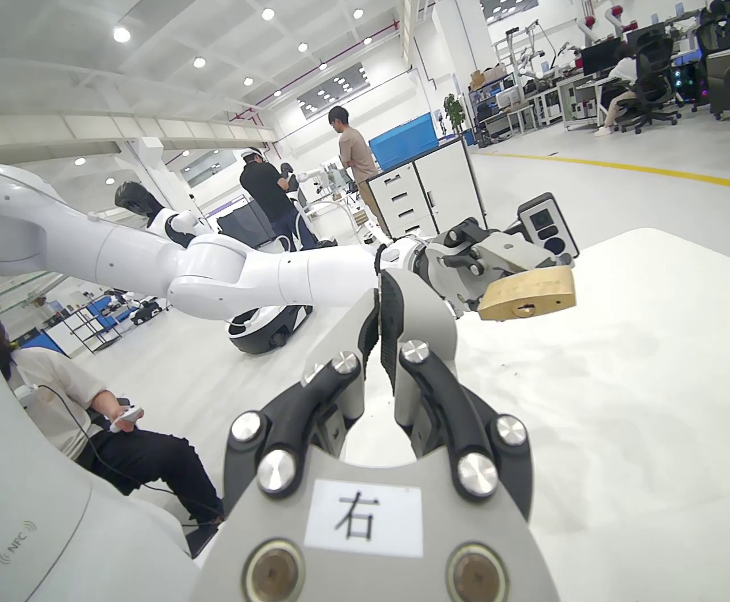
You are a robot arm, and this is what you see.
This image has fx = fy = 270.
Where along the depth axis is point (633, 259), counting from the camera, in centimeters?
about 41.2 centimeters
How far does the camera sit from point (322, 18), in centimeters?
about 435.0 centimeters
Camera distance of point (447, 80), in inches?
about 219.4 inches
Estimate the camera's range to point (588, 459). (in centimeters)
about 23.6 centimeters
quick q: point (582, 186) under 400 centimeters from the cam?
yes
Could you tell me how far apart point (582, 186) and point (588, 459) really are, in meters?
about 3.006 meters
